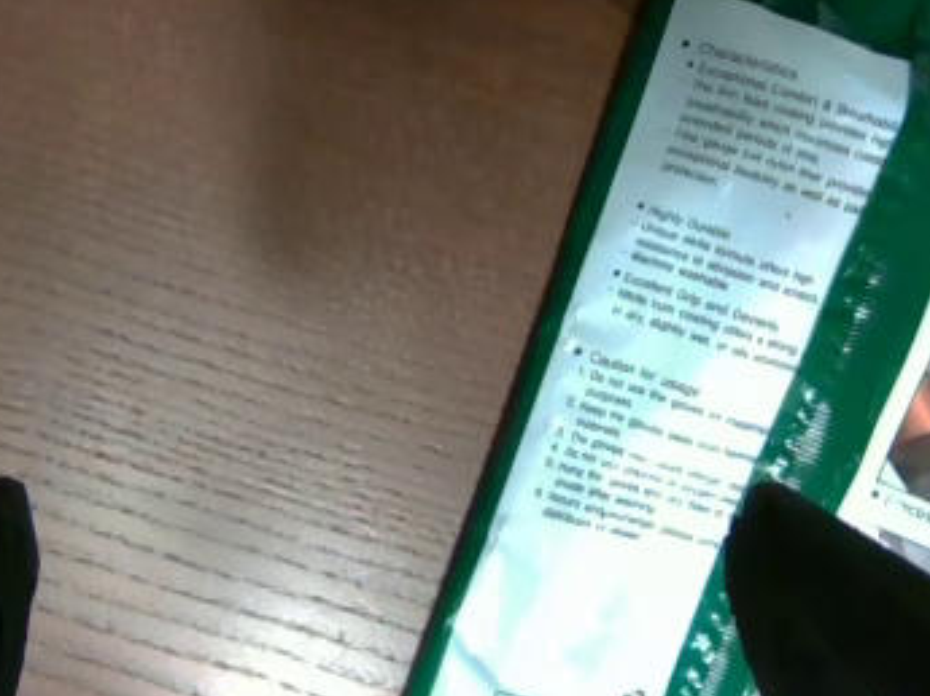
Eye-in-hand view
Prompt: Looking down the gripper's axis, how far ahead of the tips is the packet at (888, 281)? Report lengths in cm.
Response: Something like 8.5 cm.

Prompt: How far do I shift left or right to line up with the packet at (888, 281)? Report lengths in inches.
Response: About 4.2 in to the right.

